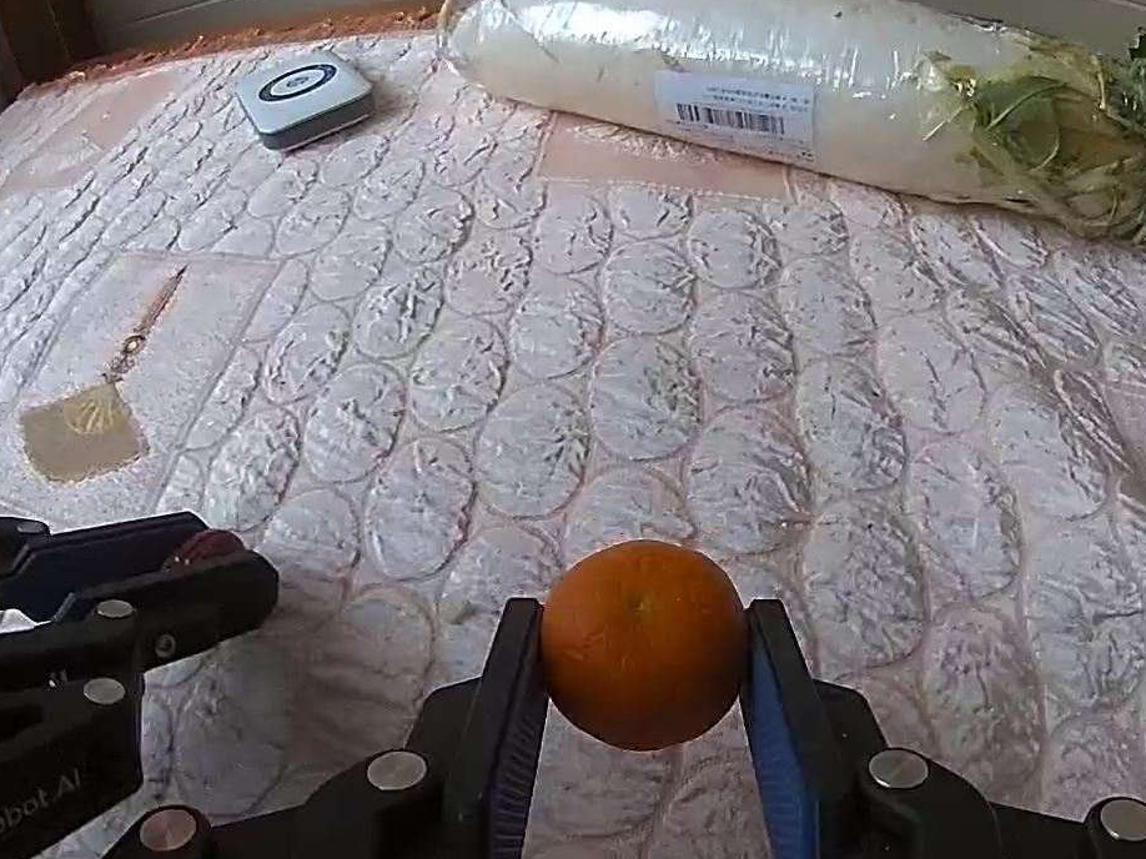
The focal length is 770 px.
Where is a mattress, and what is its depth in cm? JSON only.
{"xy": [460, 346], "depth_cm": 22.8}
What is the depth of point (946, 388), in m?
0.203
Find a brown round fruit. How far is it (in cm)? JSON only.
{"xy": [639, 627], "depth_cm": 10.4}
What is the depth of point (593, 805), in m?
0.141
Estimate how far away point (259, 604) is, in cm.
15.7
